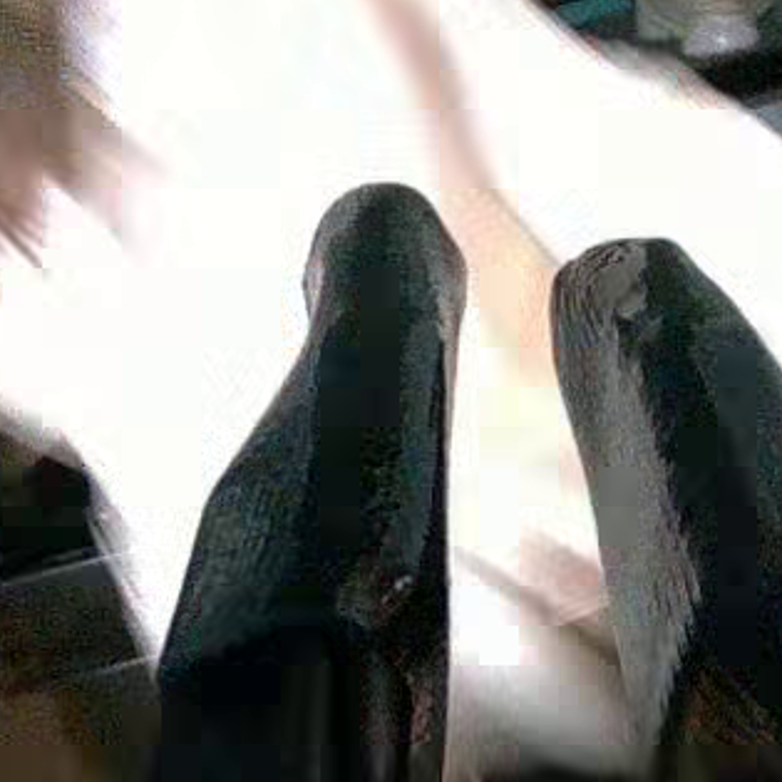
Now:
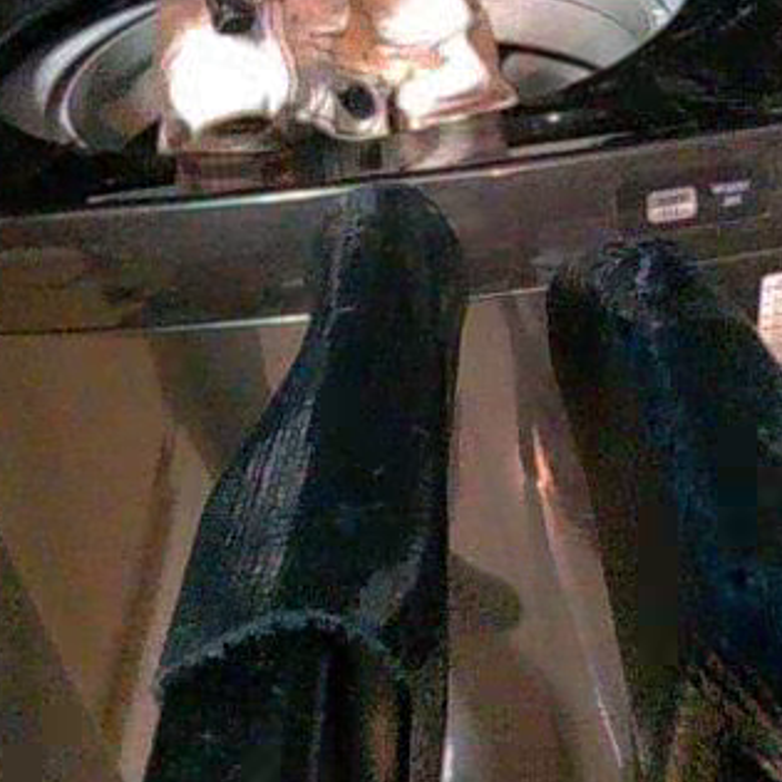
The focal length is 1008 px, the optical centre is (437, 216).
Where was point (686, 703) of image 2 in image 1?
on the gripper
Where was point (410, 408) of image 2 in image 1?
on the gripper
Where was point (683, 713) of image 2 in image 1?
on the gripper
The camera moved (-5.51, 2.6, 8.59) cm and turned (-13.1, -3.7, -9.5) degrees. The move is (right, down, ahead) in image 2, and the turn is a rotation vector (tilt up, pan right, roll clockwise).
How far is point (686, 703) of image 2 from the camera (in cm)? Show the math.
In image 1: it moves with the camera, so can't triangulate
Depth by eye ≈ 6.2 cm
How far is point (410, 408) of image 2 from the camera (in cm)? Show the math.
In image 1: it moves with the camera, so can't triangulate
Depth by eye ≈ 6.9 cm
